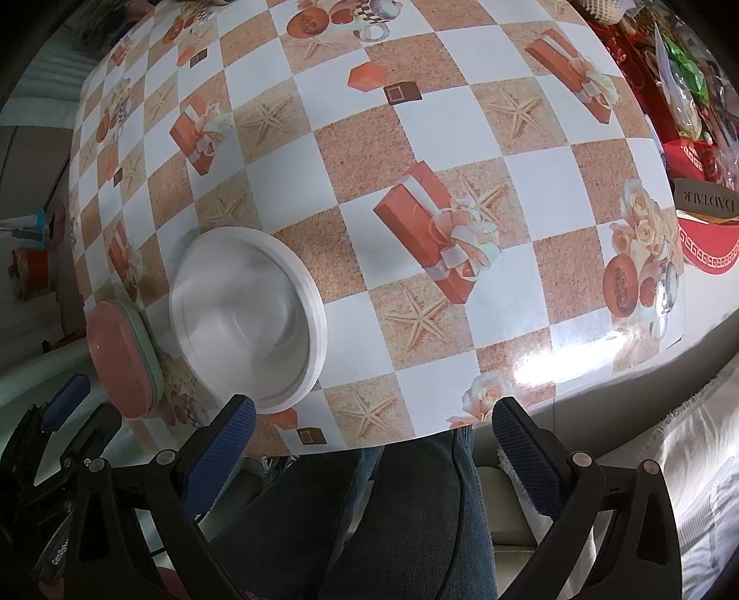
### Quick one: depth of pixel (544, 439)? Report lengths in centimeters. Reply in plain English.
Looking through the camera, pixel (544, 439) is about 7.2 cm away.

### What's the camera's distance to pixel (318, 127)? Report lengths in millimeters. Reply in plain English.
In this image, the depth of pixel (318, 127) is roughly 178 mm.

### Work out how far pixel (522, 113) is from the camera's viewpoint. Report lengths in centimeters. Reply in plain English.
Relative to the camera, pixel (522, 113) sits at a depth of 15.0 cm.

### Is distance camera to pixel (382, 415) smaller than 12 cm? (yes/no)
No

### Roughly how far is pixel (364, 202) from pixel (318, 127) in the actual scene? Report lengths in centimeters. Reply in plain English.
The distance of pixel (364, 202) from pixel (318, 127) is about 7.2 cm.

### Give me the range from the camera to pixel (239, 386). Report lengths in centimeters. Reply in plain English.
Pixel (239, 386) sits 19.9 cm from the camera.

